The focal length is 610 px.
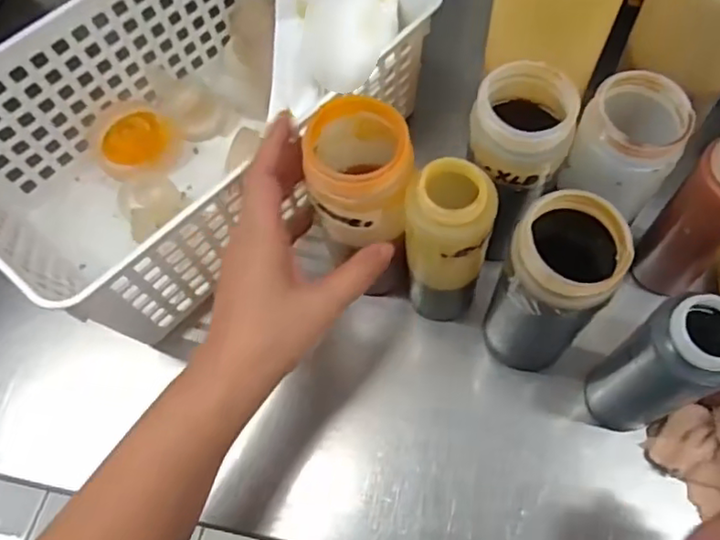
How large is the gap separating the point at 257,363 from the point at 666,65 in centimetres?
27.6

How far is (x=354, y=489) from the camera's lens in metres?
0.546

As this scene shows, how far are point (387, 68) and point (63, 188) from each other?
0.258 metres

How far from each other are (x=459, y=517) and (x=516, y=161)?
0.219 meters

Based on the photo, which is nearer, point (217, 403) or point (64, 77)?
point (217, 403)

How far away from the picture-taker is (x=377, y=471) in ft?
1.794

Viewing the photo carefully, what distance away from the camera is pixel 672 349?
10.72 inches

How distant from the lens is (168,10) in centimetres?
45.1

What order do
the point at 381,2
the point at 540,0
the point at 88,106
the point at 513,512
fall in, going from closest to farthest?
the point at 540,0, the point at 513,512, the point at 381,2, the point at 88,106

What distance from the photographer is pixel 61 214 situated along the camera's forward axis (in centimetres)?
48.8

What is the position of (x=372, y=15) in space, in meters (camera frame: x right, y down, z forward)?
(0.010, -0.175, 0.419)

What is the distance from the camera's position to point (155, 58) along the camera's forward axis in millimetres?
469

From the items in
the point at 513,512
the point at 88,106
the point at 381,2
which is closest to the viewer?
the point at 513,512

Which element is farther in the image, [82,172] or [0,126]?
[82,172]

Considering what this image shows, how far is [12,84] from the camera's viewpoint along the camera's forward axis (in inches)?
16.14

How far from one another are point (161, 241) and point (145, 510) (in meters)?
0.133

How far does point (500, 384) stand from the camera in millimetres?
546

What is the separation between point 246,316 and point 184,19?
26.6cm

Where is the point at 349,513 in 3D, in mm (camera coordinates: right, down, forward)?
(-6, 206, 539)

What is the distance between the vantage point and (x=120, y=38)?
17.32 inches

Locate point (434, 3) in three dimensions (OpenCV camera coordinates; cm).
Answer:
(4.9, -17.2, 38.5)

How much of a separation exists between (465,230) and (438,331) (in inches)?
10.36

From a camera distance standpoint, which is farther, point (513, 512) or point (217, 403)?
point (513, 512)
